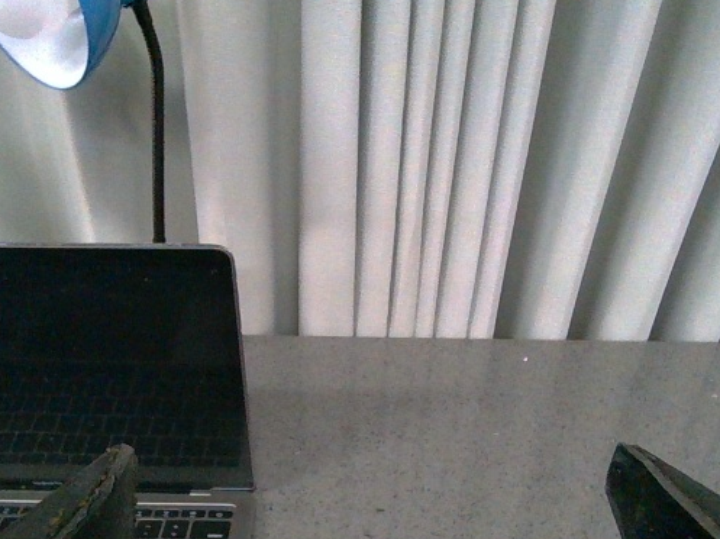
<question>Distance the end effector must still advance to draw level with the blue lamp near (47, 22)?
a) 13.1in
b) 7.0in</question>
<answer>a) 13.1in</answer>
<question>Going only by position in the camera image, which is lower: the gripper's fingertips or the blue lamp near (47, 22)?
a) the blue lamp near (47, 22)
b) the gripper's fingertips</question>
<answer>b) the gripper's fingertips</answer>
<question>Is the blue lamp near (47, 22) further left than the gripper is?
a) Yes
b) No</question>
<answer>a) Yes</answer>
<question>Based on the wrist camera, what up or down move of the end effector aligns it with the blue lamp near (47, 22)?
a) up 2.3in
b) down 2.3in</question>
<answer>a) up 2.3in</answer>
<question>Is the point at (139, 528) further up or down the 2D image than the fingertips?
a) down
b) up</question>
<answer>a) down</answer>
